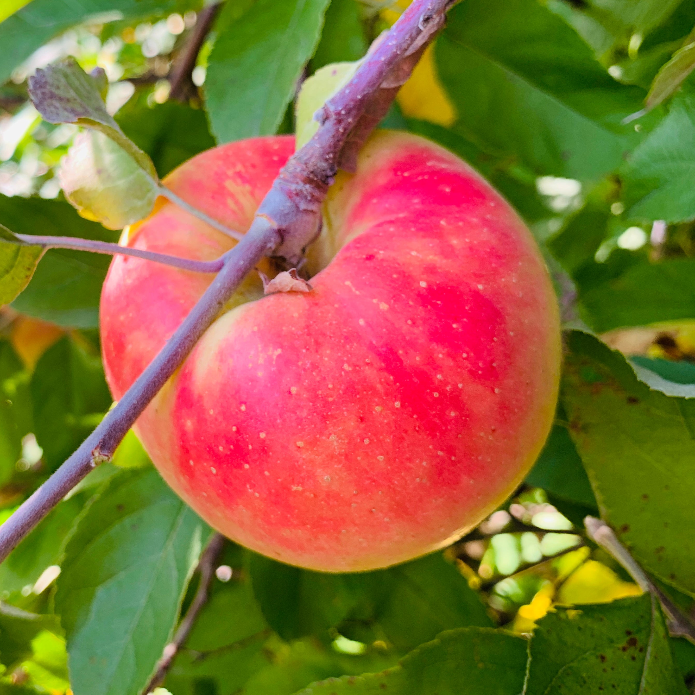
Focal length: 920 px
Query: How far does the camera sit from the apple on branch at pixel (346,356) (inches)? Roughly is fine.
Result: about 6 in
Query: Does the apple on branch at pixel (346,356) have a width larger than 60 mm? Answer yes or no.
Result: yes
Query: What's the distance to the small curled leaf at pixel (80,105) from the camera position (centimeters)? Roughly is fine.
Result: about 17 cm
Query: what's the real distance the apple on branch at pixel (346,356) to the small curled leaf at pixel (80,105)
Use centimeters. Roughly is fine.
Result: about 7 cm
